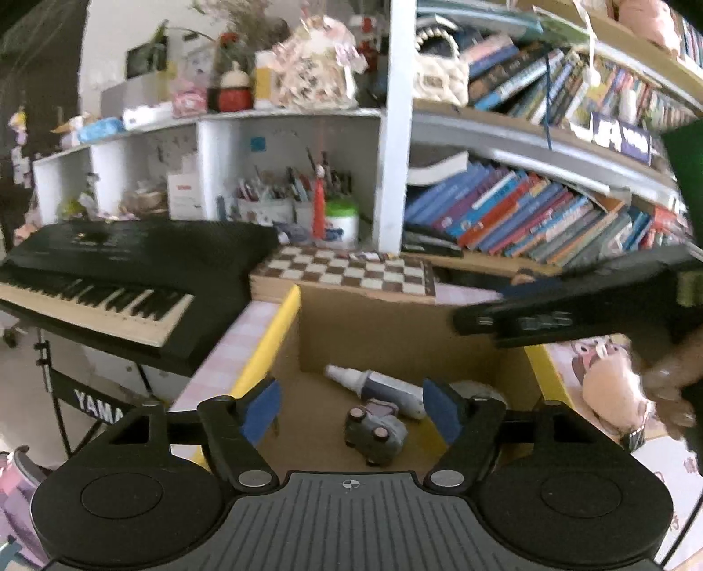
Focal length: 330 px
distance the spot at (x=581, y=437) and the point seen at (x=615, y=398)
33.9 cm.
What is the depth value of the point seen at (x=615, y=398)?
28.5 cm.
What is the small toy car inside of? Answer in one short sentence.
The small toy car is inside a cardboard box.
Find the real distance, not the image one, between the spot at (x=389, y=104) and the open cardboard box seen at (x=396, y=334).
37.9 cm.
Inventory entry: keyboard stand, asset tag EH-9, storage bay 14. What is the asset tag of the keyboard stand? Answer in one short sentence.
The keyboard stand's asset tag is EH-9.
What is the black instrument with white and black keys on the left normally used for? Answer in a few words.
Playing music
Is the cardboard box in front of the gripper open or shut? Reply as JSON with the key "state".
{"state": "open"}
